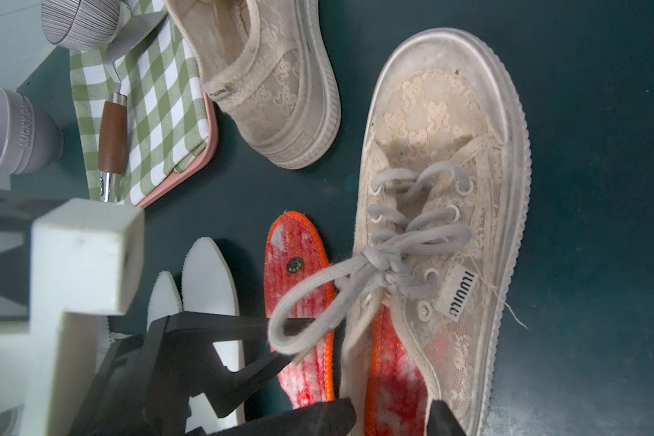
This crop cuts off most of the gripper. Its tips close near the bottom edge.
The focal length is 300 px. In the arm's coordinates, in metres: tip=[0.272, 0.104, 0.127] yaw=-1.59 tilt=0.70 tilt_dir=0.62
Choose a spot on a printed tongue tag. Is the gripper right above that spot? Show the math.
Printed tongue tag: pixel (459, 284)
Spot straight below the gripper: (420, 375)
Error right in the picture ≈ 0.017 m
Error up in the picture ≈ 0.040 m
Picture right, in the arm's axes = (cos(yaw), sin(yaw)) = (cos(-1.59), sin(-1.59)) = (-0.019, -1.000)
Picture up, in the arm's axes = (-sin(yaw), cos(yaw)) = (1.000, -0.019)
Move = error right × picture right + error up × picture up = 0.017 × (-0.019, -1.000) + 0.040 × (1.000, -0.019) = (0.040, -0.018) m
Goal = tip + move = (0.272, 0.104) + (0.040, -0.018) = (0.312, 0.086) m
Length of the move = √(0.040² + (-0.018)²) = 0.044 m
Lined up (within 0.02 m)? 0.044 ≥ 0.02, so no
